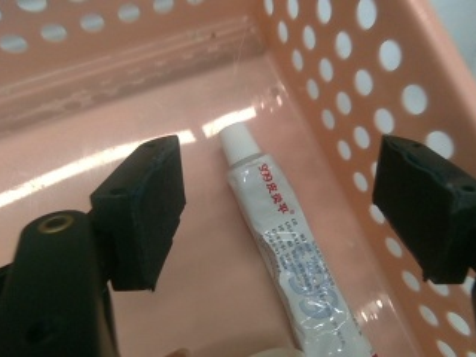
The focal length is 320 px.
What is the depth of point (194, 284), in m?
0.14
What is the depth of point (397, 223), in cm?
8.9
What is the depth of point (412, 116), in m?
0.10
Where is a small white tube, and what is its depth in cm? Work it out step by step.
Position in the image: (286, 252)
Endpoints: (264, 259), (311, 236)
Apparent span = sqrt((311 - 264)^2 + (259 - 236)^2) = 52 px
Actual span: about 2.2 cm
Distance from the camera = focal length * actual span / apparent span = 320 * 2.2 / 52 = 13.5 cm
